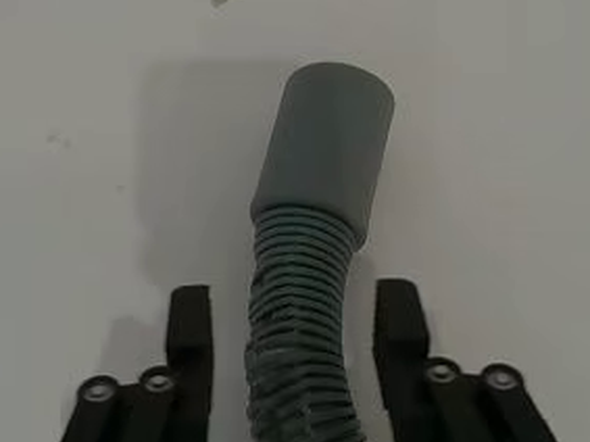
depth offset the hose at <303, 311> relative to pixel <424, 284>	-34 mm
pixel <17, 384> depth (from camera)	185 mm
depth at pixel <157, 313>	191 mm
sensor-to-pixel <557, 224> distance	198 mm
